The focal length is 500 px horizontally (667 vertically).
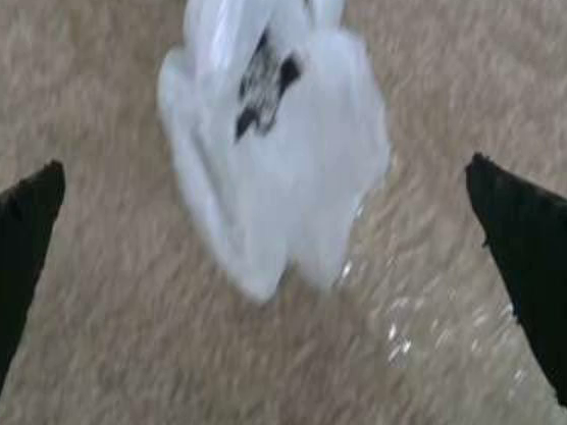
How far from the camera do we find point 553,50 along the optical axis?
0.210 meters

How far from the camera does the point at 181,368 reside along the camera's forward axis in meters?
0.137

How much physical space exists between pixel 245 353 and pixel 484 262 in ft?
0.275

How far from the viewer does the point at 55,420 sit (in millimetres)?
125

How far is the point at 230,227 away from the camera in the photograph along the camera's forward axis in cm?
11.9

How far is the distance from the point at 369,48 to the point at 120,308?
116mm

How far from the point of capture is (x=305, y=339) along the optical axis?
148mm

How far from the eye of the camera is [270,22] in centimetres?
11.7

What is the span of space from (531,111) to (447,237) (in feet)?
0.197

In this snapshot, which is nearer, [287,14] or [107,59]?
[287,14]

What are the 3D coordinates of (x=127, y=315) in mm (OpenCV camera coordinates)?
(-44, 22, 137)

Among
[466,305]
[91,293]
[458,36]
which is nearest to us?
[91,293]

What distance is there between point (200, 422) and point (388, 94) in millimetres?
109

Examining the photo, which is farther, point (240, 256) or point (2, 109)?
point (2, 109)

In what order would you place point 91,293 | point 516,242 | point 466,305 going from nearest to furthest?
point 516,242
point 91,293
point 466,305

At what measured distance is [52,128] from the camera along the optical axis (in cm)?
14.9

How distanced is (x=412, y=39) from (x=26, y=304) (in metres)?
0.156

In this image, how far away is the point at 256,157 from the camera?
0.368ft

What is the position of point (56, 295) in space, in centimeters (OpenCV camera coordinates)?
(-6.4, 1.8, 13.4)

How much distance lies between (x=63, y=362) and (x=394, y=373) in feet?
0.310

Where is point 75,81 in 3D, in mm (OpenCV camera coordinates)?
(-69, -33, 156)

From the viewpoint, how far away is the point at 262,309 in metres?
0.147
